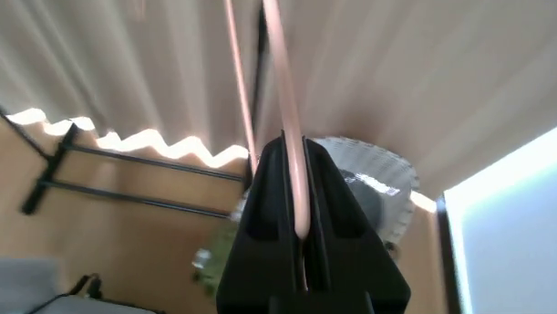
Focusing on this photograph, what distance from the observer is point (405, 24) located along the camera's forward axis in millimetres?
657

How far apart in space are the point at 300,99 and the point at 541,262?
781 millimetres

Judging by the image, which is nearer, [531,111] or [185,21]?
[185,21]

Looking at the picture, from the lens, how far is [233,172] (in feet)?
3.830

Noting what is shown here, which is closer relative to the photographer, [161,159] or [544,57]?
[544,57]

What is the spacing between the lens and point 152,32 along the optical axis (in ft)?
2.363

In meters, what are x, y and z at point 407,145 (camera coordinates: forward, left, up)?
(1.071, -0.462, 0.040)

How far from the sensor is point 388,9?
63.0 centimetres

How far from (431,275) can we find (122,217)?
3.810 feet

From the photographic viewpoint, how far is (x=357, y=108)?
90.6 centimetres

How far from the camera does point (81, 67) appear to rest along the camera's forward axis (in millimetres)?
848

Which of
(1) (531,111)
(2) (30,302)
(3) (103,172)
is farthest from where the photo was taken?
(3) (103,172)

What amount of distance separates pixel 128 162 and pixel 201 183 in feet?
0.957

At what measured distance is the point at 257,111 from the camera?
0.959 m

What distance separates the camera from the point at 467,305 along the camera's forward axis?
981mm

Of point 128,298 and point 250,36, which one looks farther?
point 128,298

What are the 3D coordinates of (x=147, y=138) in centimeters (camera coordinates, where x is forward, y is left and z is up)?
(115.7, 51.5, 7.3)

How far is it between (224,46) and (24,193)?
2.998ft

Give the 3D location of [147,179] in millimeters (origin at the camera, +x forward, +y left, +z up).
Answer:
(1115, 498, -85)

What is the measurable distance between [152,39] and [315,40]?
0.406m

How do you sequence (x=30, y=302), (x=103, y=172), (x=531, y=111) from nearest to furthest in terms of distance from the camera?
1. (x=30, y=302)
2. (x=531, y=111)
3. (x=103, y=172)

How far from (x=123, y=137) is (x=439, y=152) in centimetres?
119.9

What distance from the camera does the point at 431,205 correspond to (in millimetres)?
1248
